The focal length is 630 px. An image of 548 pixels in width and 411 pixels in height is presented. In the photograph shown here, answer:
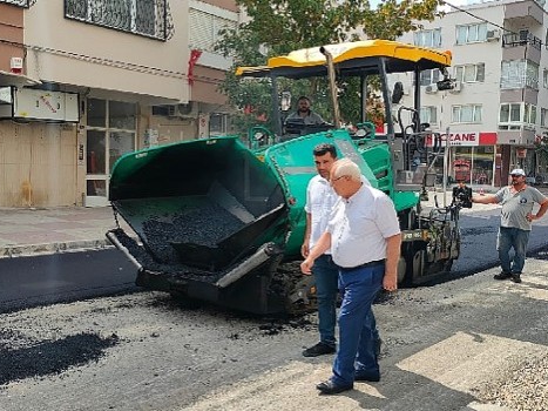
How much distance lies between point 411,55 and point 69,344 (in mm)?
4716

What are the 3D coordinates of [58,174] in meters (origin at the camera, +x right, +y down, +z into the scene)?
(-5.78, -0.83, 16.74)

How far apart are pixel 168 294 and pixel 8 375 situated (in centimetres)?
278

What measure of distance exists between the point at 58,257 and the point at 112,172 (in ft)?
13.0

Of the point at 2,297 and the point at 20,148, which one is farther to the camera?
the point at 20,148

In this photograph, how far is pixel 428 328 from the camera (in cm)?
598

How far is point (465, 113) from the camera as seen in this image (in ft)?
137

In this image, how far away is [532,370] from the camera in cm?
490

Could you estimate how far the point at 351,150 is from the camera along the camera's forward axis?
20.8 feet

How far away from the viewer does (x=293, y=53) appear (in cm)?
772

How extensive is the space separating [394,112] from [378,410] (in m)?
4.08

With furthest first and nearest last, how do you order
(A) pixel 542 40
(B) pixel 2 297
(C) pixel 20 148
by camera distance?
1. (A) pixel 542 40
2. (C) pixel 20 148
3. (B) pixel 2 297

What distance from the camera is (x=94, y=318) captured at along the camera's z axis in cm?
601

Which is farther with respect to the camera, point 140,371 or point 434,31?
point 434,31

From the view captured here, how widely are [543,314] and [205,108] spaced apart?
49.6 ft

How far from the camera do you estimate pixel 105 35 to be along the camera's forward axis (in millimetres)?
16066

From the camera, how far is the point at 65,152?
1689 centimetres

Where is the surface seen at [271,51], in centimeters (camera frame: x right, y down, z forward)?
(-6, -400, 1630)

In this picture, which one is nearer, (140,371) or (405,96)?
(140,371)

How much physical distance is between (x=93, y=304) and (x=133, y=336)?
1.35 metres

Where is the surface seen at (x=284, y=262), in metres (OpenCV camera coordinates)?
(0.10, 0.56, 6.20)

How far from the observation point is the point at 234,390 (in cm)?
424

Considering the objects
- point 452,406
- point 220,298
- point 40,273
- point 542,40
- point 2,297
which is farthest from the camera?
point 542,40
